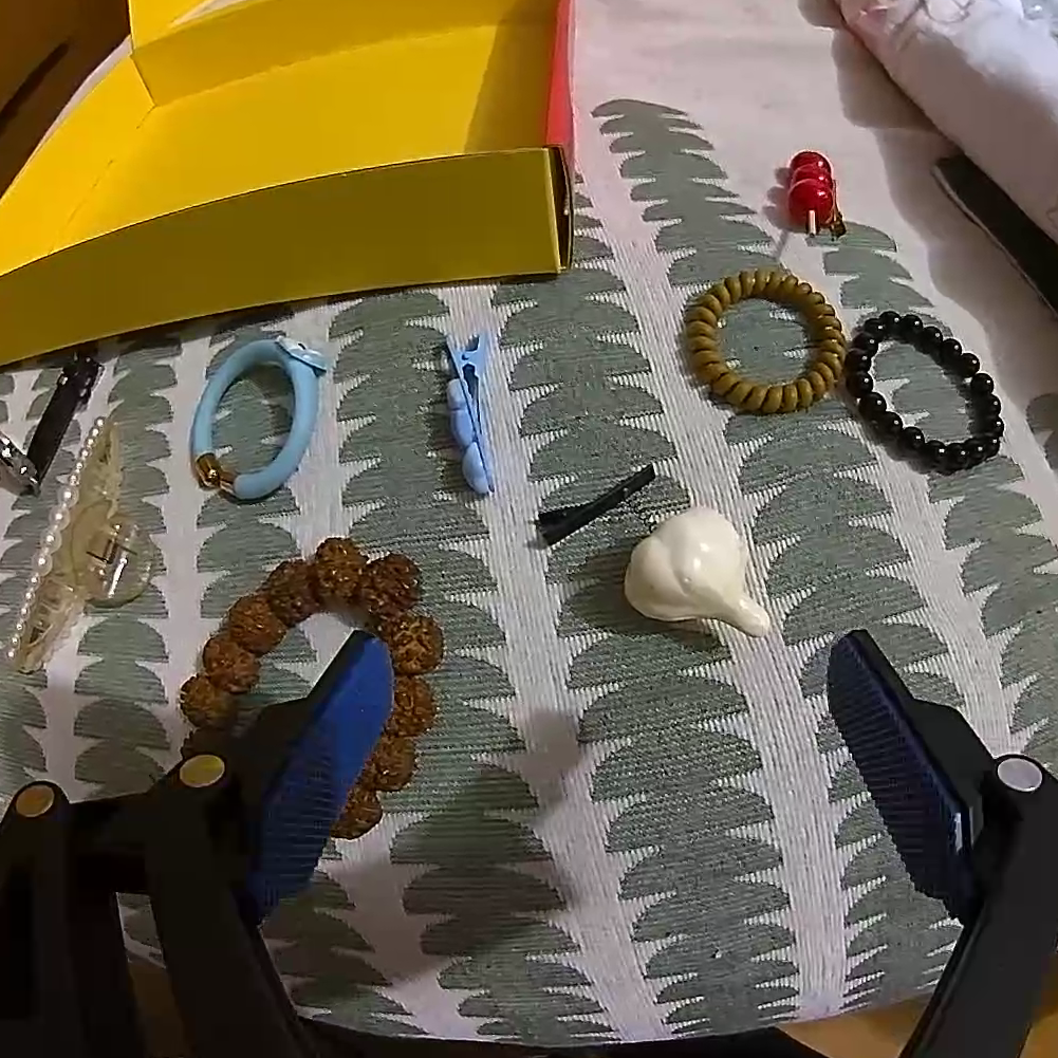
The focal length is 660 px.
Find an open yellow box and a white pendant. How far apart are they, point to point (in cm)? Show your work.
Open yellow box: at (280, 211), depth ≈ 19.3 cm
White pendant: at (692, 583), depth ≈ 16.9 cm
Offset across the image ≈ 18.0 cm
Depth offset = 19.3 - 16.9 = 2.4 cm
Straight-line distance = √(offset across the image² + depth offset²) = √(18.0² + 2.4²) = 18.2 cm
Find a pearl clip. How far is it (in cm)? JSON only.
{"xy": [62, 546], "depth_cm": 17.9}
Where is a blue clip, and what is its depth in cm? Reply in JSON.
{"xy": [469, 423], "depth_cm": 20.5}
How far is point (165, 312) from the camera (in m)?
0.226
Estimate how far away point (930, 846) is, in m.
0.066
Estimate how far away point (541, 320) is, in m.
0.227
